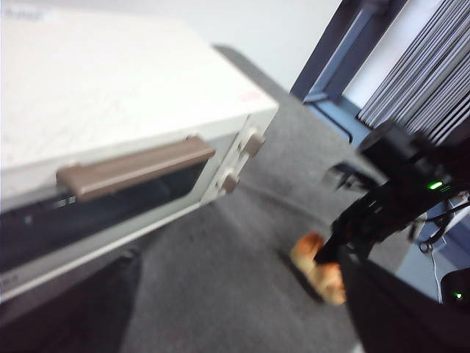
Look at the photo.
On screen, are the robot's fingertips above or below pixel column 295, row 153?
below

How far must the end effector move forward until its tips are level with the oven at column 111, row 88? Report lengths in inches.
around 7.6 inches

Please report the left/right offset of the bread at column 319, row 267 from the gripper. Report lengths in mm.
111 millimeters right

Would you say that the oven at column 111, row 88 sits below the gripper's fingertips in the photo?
no

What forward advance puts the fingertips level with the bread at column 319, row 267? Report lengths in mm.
around 292 millimeters

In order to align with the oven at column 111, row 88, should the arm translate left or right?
left

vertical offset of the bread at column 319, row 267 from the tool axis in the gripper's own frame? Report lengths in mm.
213 millimeters down

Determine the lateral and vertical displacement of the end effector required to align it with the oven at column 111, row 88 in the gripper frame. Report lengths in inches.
4.5 inches left; 1.6 inches up

